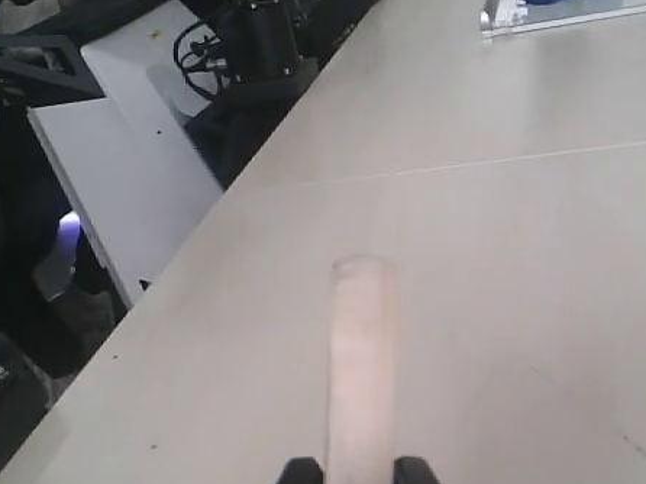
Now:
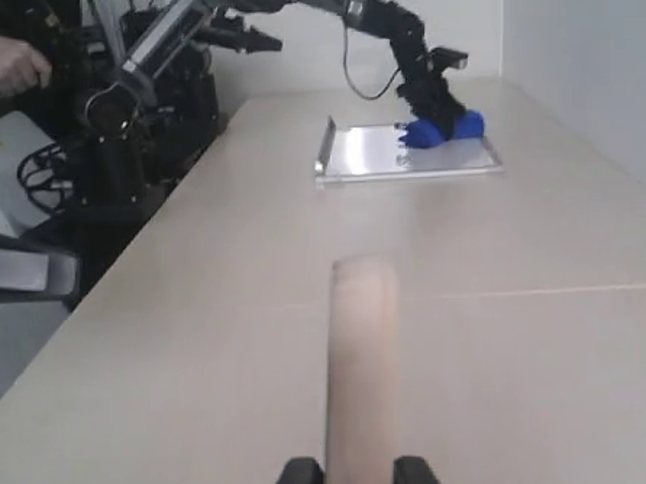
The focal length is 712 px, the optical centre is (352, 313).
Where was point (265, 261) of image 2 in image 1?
[426, 122]
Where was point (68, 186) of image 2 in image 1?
[222, 64]
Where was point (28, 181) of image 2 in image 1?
[184, 62]
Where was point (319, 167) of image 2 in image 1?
[485, 19]
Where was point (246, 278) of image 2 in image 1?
[406, 141]
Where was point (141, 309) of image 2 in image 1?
[296, 178]
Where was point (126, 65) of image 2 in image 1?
out of view
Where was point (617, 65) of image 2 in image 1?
out of view
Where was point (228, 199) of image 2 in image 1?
[384, 65]
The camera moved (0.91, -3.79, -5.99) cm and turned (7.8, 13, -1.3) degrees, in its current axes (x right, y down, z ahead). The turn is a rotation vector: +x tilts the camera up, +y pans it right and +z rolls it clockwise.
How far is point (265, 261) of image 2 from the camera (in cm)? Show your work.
Same point in image 1: (426, 122)
Lens distortion: small
Corrected for the turn = (426, 122) rotated by (-7.8, -13, 1.3) degrees = (267, 223)
Parallax in y = 223 - 261 = -38 px
Pixels from centre = 223 - 313 = -90 px
Depth = (focal length · move down - pixels from centre · move ahead) / parallax = (712 · (-3.79) - (-90) · (-5.99)) / (-38) = (-2698.48 - 539.1) / (-38) = -3237.58 / (-38) = 85.2 cm
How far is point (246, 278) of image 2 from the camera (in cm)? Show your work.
Same point in image 1: (406, 141)
Lens distortion: small
Corrected for the turn = (406, 141) rotated by (-7.8, -13, 1.3) degrees = (247, 240)
Parallax in y = 240 - 278 = -38 px
Pixels from centre = 240 - 313 = -73 px
Depth = (focal length · move down - pixels from centre · move ahead) / parallax = (712 · (-3.79) - (-73) · (-5.99)) / (-38) = (-2698.48 - 437.27) / (-38) = -3135.75 / (-38) = 82.5 cm
